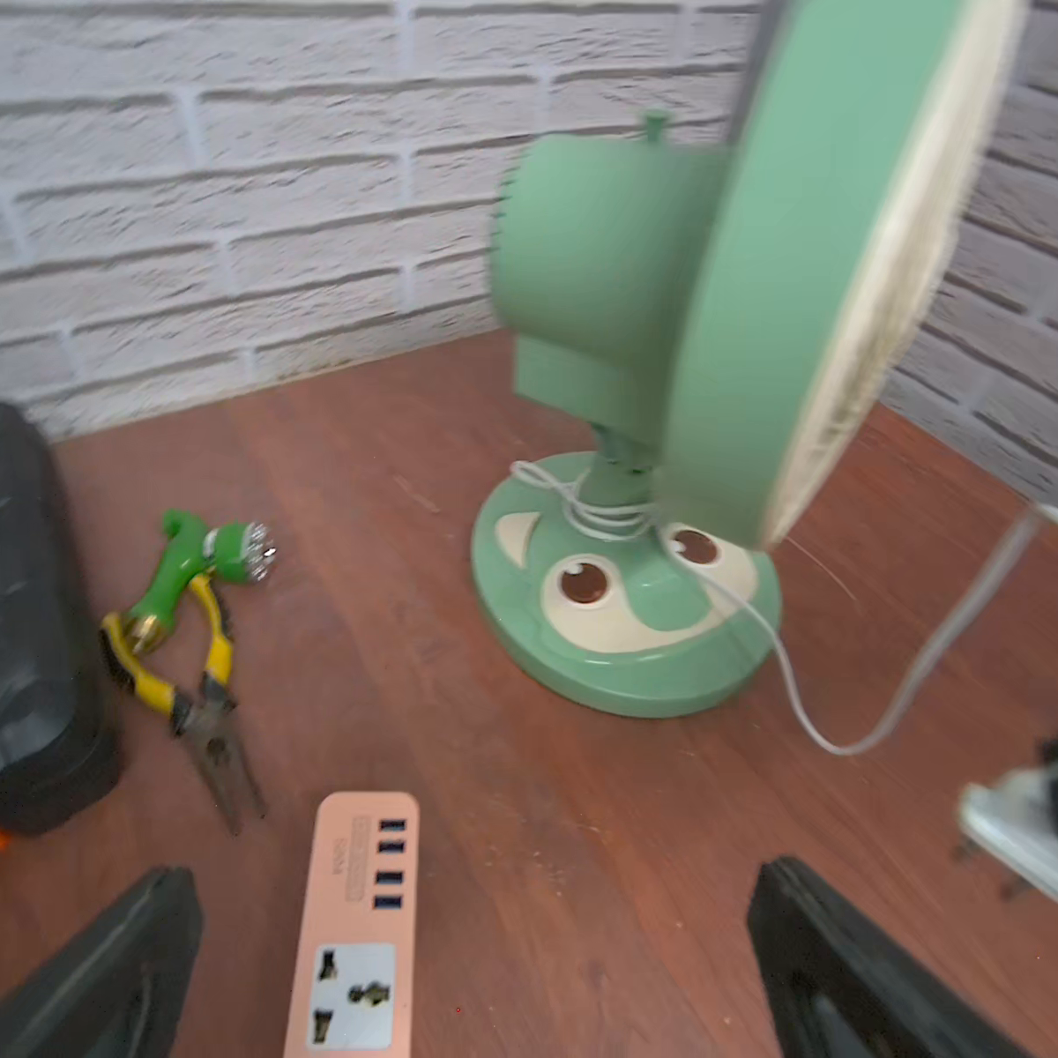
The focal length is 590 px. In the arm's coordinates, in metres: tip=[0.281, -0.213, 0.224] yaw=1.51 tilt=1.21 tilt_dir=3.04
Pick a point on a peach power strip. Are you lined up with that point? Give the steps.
Peach power strip: at (353, 979)
Going straight down, the gripper lands at: (429, 1025)
Gap right in the image ≈ -0.033 m
Gap up in the image ≈ 0.011 m
Image right, in the arm's axes = (cos(yaw), sin(yaw)) = (cos(1.51), sin(1.51)) = (0.061, 0.998)
Image up, in the arm's axes = (-sin(yaw), cos(yaw)) = (-0.998, 0.061)
Move = gap right × image right + gap up × image up = -0.033 × (0.061, 0.998) + 0.011 × (-0.998, 0.061) = (-0.013, -0.032) m
Goal = tip + move = (0.281, -0.213) + (-0.013, -0.032) = (0.268, -0.245) m
Length of the move = √((-0.013)² + (-0.032)²) = 0.035 m
Lined up (within 0.02 m)? 0.035 ≥ 0.02, so no
